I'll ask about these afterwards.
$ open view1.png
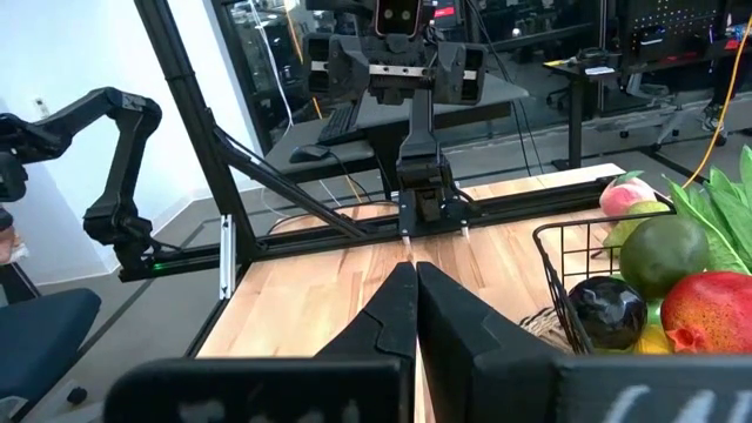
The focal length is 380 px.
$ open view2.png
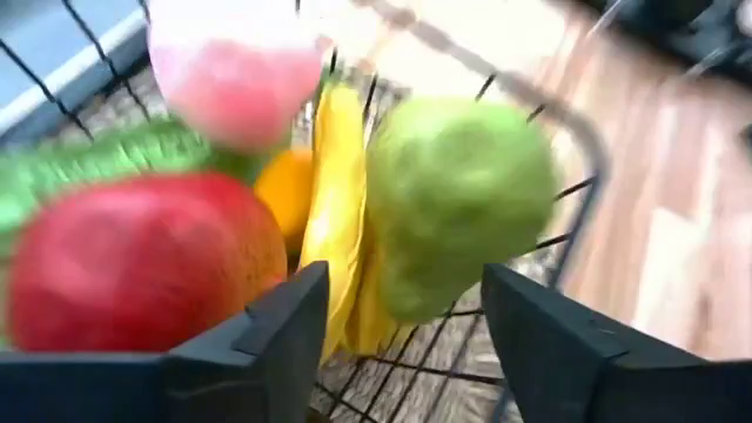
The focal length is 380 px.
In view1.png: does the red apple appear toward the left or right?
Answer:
right
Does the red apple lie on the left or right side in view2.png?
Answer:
left
